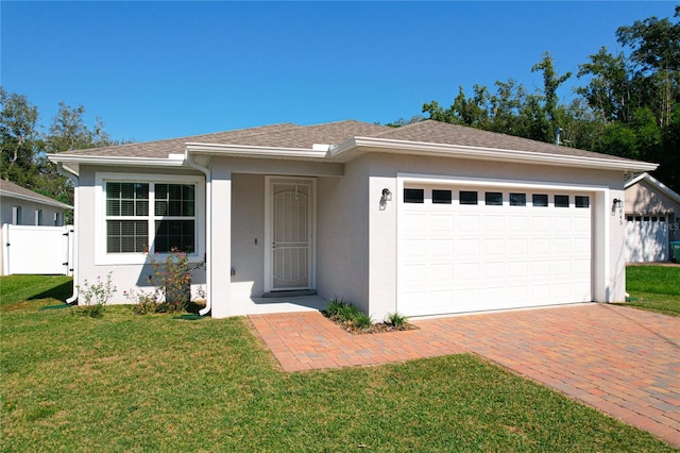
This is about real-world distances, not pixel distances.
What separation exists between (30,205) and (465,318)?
20.7 m

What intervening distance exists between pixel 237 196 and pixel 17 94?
1459 inches

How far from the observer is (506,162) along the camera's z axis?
823 centimetres

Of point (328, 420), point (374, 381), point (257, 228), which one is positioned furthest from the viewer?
point (257, 228)

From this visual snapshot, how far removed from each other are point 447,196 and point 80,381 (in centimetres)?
636

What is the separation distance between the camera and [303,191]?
10.1 m

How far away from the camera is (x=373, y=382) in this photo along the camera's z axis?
4.57 metres

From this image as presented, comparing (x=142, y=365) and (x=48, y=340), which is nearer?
(x=142, y=365)

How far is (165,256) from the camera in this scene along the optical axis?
9.33 m

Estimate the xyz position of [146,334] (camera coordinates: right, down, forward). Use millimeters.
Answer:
(-3012, 1675, 6543)

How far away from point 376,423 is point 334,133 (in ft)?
23.8

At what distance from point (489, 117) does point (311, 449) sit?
33.1 meters

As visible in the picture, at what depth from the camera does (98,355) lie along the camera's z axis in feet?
18.0

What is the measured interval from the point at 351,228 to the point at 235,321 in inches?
105

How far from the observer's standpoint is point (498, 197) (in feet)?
27.7

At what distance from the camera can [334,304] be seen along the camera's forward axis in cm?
805

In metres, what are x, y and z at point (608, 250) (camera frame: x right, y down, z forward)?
(5.83, 0.52, 9.16)

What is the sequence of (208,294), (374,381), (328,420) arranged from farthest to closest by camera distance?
(208,294)
(374,381)
(328,420)

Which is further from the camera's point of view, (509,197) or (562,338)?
(509,197)

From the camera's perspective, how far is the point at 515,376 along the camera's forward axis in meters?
4.70

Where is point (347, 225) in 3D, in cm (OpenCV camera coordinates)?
(15, -1, 808)

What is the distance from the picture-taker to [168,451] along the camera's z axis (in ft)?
10.2

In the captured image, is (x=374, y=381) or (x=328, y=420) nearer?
(x=328, y=420)
